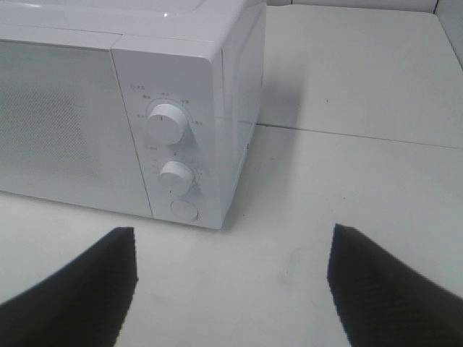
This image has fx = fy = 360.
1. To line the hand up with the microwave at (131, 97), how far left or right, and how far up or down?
Move 3.6 in to the left and 0.1 in up.
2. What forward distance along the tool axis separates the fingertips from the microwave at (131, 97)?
Around 9.8 in forward.
